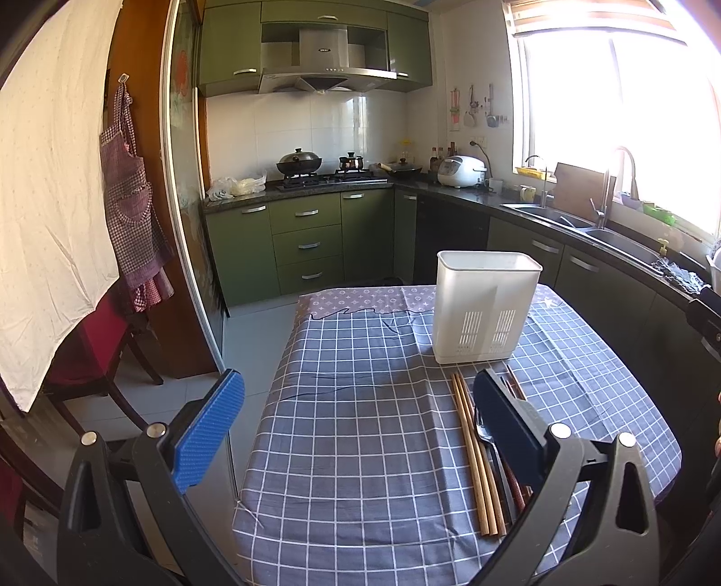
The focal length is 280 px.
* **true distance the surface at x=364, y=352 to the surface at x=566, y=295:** 0.87 m.
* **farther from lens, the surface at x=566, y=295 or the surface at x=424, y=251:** The surface at x=424, y=251.
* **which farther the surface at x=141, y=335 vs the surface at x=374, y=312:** The surface at x=141, y=335.
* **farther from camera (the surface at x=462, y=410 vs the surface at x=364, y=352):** The surface at x=364, y=352.
